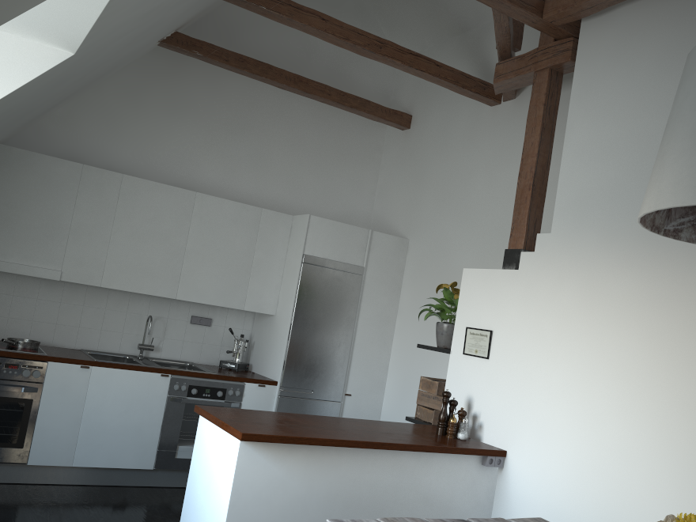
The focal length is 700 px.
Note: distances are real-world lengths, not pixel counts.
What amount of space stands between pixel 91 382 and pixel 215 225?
1.60 metres

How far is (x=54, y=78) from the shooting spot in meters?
3.88

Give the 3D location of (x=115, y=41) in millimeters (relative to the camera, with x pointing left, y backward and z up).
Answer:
(1323, -4018, 1247)

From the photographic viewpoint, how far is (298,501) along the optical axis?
350 centimetres

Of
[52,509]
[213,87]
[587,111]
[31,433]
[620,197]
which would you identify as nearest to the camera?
[620,197]

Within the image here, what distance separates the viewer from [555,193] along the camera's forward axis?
5054 millimetres

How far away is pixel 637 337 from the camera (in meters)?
3.49

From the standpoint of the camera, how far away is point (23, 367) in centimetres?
497

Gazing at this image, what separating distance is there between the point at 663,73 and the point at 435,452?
236 centimetres

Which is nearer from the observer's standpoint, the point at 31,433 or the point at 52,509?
the point at 52,509

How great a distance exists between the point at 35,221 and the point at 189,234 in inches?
45.6

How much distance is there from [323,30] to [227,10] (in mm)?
1887

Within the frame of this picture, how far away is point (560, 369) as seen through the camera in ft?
12.7

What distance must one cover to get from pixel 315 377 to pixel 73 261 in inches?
86.0

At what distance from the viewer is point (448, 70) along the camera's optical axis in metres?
5.50

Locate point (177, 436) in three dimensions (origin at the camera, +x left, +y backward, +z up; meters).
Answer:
(1.33, -5.50, -1.37)

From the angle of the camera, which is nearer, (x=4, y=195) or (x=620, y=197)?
(x=620, y=197)

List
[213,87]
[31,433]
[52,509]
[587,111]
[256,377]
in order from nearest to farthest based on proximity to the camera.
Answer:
[587,111], [52,509], [31,433], [256,377], [213,87]

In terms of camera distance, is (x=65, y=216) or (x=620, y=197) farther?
(x=65, y=216)

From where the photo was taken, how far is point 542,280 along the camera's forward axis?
4.13 metres

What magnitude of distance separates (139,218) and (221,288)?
884mm

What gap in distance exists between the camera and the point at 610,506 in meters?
3.44

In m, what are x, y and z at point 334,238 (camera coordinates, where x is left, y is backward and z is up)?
(0.11, -6.18, 0.20)
